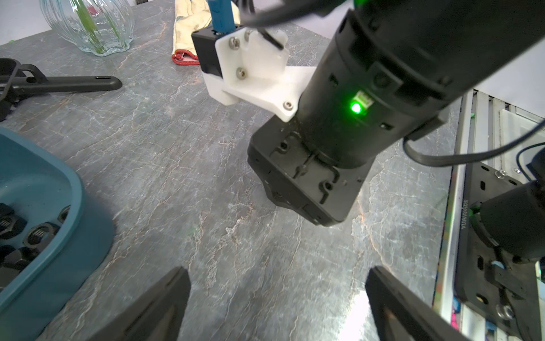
the 3d offset from hand to the teal storage box seen at (54, 277) in hand frame
Answer: 0.148 m left / 0.031 m down / 0.021 m forward
